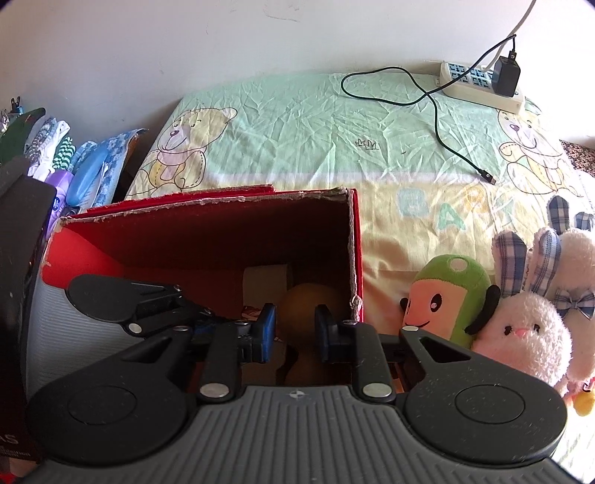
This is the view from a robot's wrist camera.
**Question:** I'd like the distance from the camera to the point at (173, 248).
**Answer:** 24.6 cm.

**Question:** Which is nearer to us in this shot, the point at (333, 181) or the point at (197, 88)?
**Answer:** The point at (333, 181).

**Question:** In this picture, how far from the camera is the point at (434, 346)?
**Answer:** 7.7 cm.

